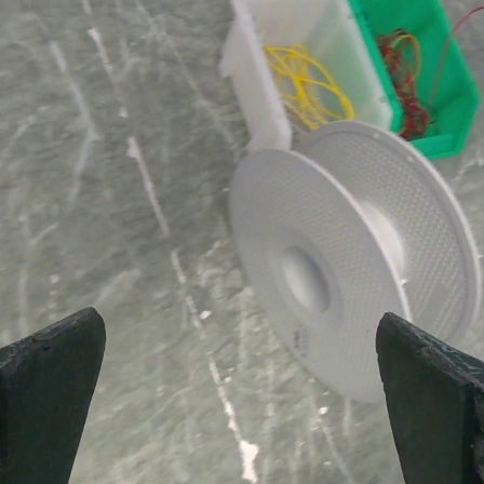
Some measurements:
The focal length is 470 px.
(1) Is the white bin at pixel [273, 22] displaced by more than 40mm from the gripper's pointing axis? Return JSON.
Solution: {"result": true}
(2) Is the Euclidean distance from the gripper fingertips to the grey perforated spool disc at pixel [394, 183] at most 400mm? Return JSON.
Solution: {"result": true}
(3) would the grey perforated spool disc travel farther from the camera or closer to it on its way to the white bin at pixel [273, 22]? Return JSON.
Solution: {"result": "farther"}
